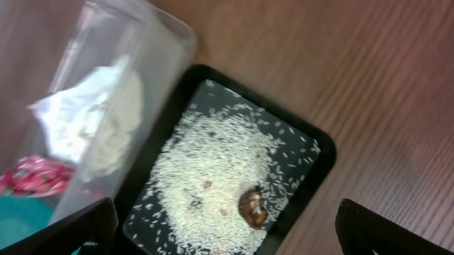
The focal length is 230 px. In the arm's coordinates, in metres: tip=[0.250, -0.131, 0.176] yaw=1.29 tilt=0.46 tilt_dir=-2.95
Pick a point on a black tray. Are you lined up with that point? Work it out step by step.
Black tray: pixel (201, 73)
Going straight down, the gripper lands at: (259, 153)
Gap right in the picture ≈ -0.070 m
Gap up in the picture ≈ 0.095 m
Picture right, in the arm's axes = (cos(yaw), sin(yaw)) = (cos(1.29), sin(1.29)) = (0.277, 0.961)
Picture up, in the arm's axes = (-sin(yaw), cos(yaw)) = (-0.961, 0.277)
Move = gap right * picture right + gap up * picture up = -0.070 * (0.277, 0.961) + 0.095 * (-0.961, 0.277) = (-0.111, -0.041) m
New position = tip + move = (0.250, -0.131) + (-0.111, -0.041) = (0.139, -0.172) m
Distance to move = sqrt((-0.111)^2 + (-0.041)^2) = 0.118 m
Lined up (within 0.02 m)? 0.118 >= 0.02, so no
